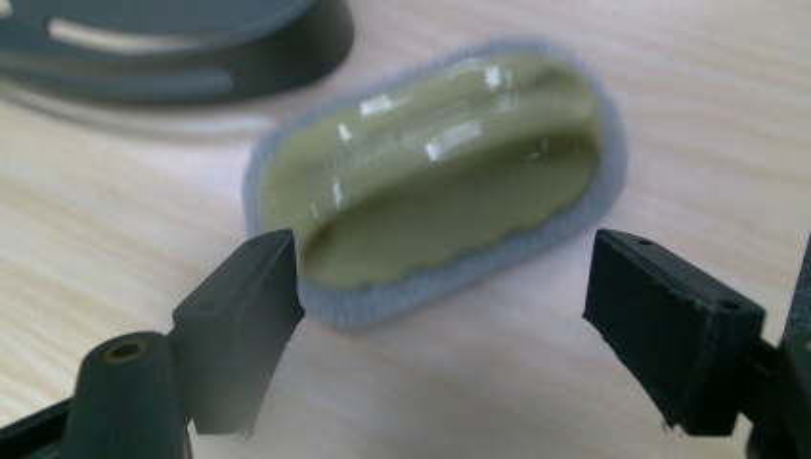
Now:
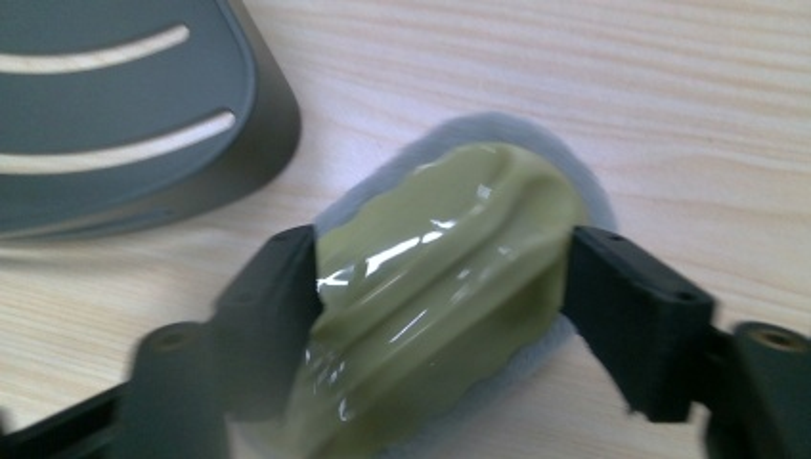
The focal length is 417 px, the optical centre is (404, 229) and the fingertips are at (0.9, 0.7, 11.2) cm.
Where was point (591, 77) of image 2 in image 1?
[615, 35]
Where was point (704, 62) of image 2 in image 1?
[717, 35]
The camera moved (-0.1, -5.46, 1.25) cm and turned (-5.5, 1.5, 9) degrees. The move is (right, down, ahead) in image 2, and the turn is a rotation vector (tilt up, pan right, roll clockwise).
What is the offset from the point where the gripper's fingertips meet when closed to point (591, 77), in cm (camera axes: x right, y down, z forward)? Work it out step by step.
Match in image 1: (615, 35)
Lens distortion: small
With the camera's turn undone = (615, 35) rotated by (5.5, -1.5, -9) degrees = (575, -45)
Shift in y = -45 - 77 = -122 px
Pixels from centre = -45 - 229 = -274 px
Depth = (focal length * move down - pixels from centre * move ahead) / shift = (417 * (-5.46) - (-274) * 1.25) / (-122) = (-2276.82 - (-342.5)) / (-122) = -1934.32 / (-122) = 15.9 cm
Right of the camera = (x - centre x) * depth / focal length = (591 - 404) * 15.9 / 417 = 7.1 cm
Down from the camera = (y - centre y) * depth / focal length = (77 - 229) * 15.9 / 417 = -5.8 cm
From the fingertips = (right, down, depth) - fingertips = (7.1, -5.8, 15.9) - (0.9, 0.7, 11.2) = (6.2, -6.5, 4.7) cm
Would closing now pinch that exact spot? no
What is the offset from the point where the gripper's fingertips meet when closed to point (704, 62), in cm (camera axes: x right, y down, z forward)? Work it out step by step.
Match in image 1: (717, 35)
Lens distortion: small
With the camera's turn undone = (717, 35) rotated by (5.5, -1.5, -9) degrees = (679, -60)
Shift in y = -60 - 62 = -122 px
Pixels from centre = -60 - 229 = -289 px
Depth = (focal length * move down - pixels from centre * move ahead) / shift = (417 * (-5.46) - (-289) * 1.25) / (-122) = (-2276.82 - (-361.25)) / (-122) = -1915.57 / (-122) = 15.7 cm
Right of the camera ~ 11.4 cm
Down from the camera ~ -6.4 cm
From the fingertips = (right, down, depth) - fingertips = (11.4, -6.4, 15.7) - (0.9, 0.7, 11.2) = (10.5, -7.1, 4.5) cm
Would closing now pinch that exact spot? no
